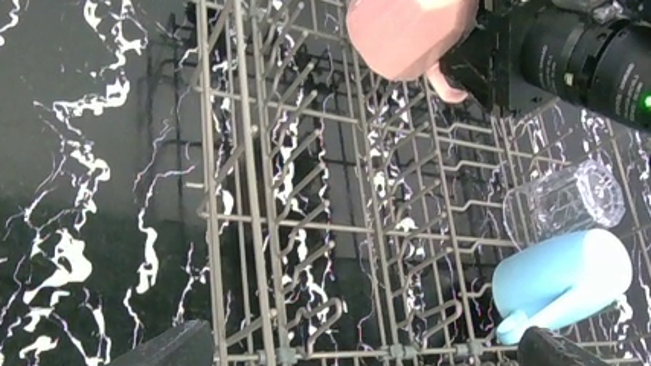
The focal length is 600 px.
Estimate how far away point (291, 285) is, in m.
0.492
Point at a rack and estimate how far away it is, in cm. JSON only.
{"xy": [352, 208], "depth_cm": 56.7}
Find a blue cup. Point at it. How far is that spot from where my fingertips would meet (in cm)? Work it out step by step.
Where the fingertips would meet: at (366, 340), depth ≈ 14.9 cm
Blue cup: at (570, 276), depth ≈ 49.6 cm
Ahead = object depth - fingertip depth = 49.6 - 14.9 = 34.7 cm
Right of the fingertips ≈ 16.6 cm
Down from the fingertips ≈ -0.8 cm
Total distance = √(ahead² + right² + down²) = √(34.7² + 16.6² + (-0.8)²) = 38.5 cm
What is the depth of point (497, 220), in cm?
65.9
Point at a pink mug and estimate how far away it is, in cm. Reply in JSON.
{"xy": [413, 9], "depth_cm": 42.2}
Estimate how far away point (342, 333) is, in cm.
51.7
